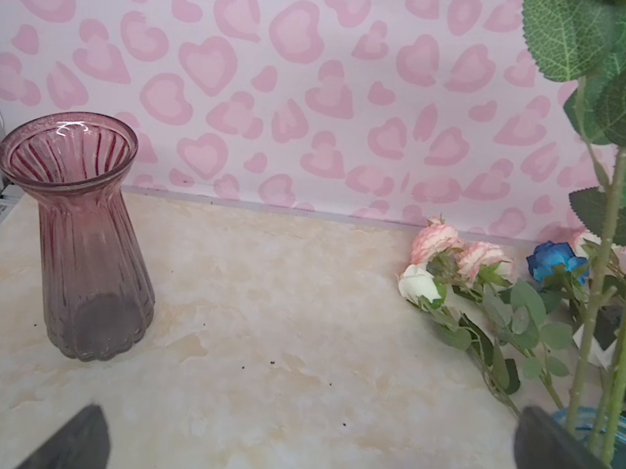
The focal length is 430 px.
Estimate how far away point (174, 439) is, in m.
0.389
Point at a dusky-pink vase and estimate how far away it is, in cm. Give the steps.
Position in the image: (91, 234)
Opposite edges: (63, 113), (90, 360)
Size in the image = √((90 - 63)² + (360 - 113)²) = 248 px
Real size ≈ 22.4 cm
Depth = focal length × real size / size in the image = 430 × 22.4 / 248 = 38.8 cm
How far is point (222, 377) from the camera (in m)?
0.440
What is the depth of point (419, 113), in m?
0.594
